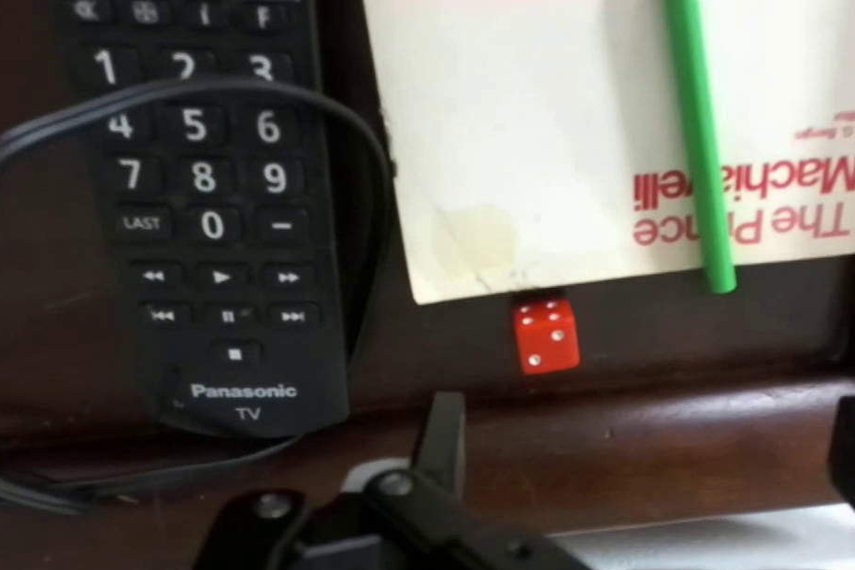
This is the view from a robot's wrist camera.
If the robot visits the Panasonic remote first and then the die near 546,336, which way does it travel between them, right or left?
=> Right
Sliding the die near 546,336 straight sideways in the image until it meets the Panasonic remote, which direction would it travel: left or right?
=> Left
